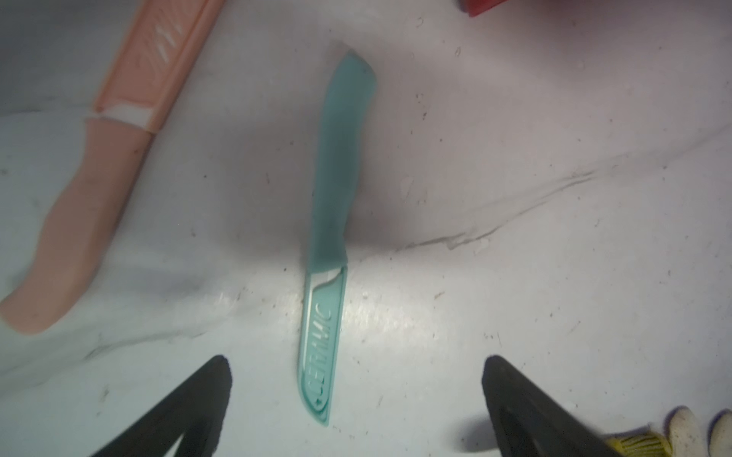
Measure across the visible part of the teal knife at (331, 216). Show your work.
Actual size ≈ 16.3 cm
Edge pixels: (305, 406), (355, 52)
Apparent size = √((355 - 305)² + (406 - 52)²) = 358 px
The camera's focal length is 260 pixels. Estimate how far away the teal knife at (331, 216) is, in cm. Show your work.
Distance from the camera = focal length · actual size / apparent size = 260 · 16.3 / 358 = 11.8 cm
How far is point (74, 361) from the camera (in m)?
0.114
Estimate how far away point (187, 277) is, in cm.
11.6
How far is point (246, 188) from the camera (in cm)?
11.2
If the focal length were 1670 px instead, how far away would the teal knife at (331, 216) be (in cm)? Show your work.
Distance from the camera = focal length · actual size / apparent size = 1670 · 16.3 / 358 = 76.0 cm
